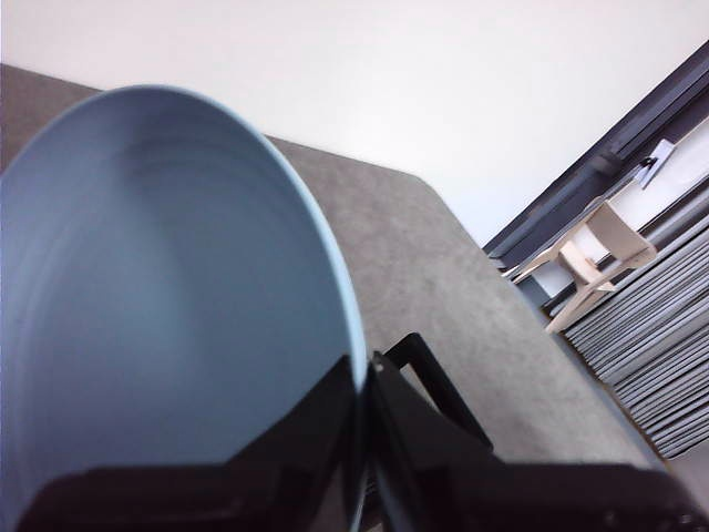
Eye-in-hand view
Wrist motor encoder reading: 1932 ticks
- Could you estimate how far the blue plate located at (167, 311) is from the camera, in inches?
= 7.3
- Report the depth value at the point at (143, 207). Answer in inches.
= 7.4
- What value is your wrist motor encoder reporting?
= 1932 ticks
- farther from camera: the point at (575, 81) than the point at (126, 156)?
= Yes.
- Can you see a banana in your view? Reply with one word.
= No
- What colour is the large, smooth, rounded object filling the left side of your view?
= Greyish blue
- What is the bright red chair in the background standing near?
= The chair in the background isn't red; it looks like pale, light-coloured wood.
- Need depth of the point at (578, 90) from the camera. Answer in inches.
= 43.4
